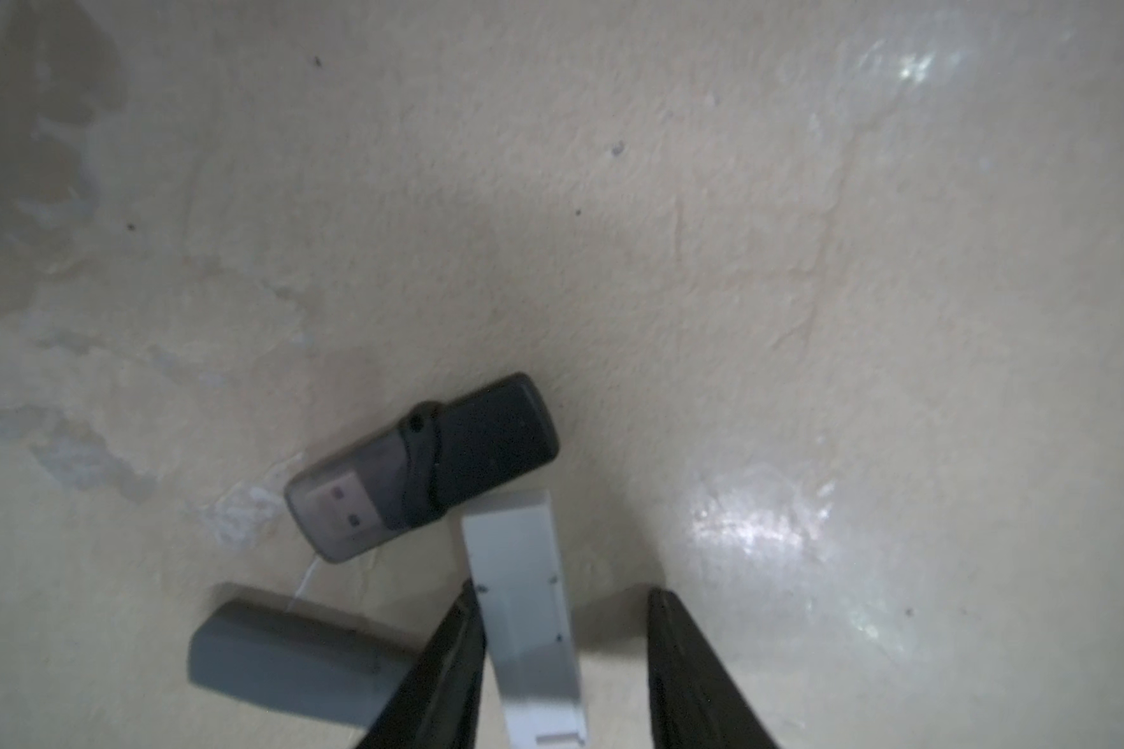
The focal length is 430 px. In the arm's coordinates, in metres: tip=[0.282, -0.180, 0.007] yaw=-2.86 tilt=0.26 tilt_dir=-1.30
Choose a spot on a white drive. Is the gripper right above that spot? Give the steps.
White drive: at (527, 616)
Where the gripper would land: (575, 614)
Offset right in the picture ≈ -0.010 m
Offset up in the picture ≈ 0.009 m
Picture right, in the arm's axes = (cos(yaw), sin(yaw)) = (cos(-2.86), sin(-2.86)) = (-0.961, -0.278)
Picture up, in the arm's axes = (-sin(yaw), cos(yaw)) = (0.278, -0.961)
Move = offset right · picture right + offset up · picture up = -0.010 · (-0.961, -0.278) + 0.009 · (0.278, -0.961) = (0.012, -0.006) m
Goal = tip + move = (0.282, -0.180) + (0.012, -0.006) = (0.294, -0.186) m
Length of the move = √(0.012² + (-0.006)²) = 0.013 m
Lined up (within 0.02 m)? 0.013 < 0.02, so yes
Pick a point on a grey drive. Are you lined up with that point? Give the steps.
Grey drive: at (288, 656)
Where the gripper would land: (575, 614)
Offset right in the picture ≈ -0.060 m
Offset up in the picture ≈ -0.003 m
Picture right, in the arm's axes = (cos(yaw), sin(yaw)) = (cos(-2.86), sin(-2.86)) = (-0.961, -0.278)
Picture up, in the arm's axes = (-sin(yaw), cos(yaw)) = (0.278, -0.961)
Move = offset right · picture right + offset up · picture up = -0.060 · (-0.961, -0.278) + (-0.003) · (0.278, -0.961) = (0.057, 0.020) m
Goal = tip + move = (0.282, -0.180) + (0.057, 0.020) = (0.339, -0.160) m
Length of the move = √(0.057² + 0.020²) = 0.060 m
Lined up (within 0.02 m)? 0.060 ≥ 0.02, so no
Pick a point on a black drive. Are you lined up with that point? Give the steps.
Black drive: at (436, 463)
Where the gripper would land: (575, 614)
Offset right in the picture ≈ -0.025 m
Offset up in the picture ≈ 0.039 m
Picture right, in the arm's axes = (cos(yaw), sin(yaw)) = (cos(-2.86), sin(-2.86)) = (-0.961, -0.278)
Picture up, in the arm's axes = (-sin(yaw), cos(yaw)) = (0.278, -0.961)
Move = offset right · picture right + offset up · picture up = -0.025 · (-0.961, -0.278) + 0.039 · (0.278, -0.961) = (0.035, -0.031) m
Goal = tip + move = (0.282, -0.180) + (0.035, -0.031) = (0.317, -0.211) m
Length of the move = √(0.035² + (-0.031)²) = 0.047 m
Lined up (within 0.02 m)? 0.047 ≥ 0.02, so no
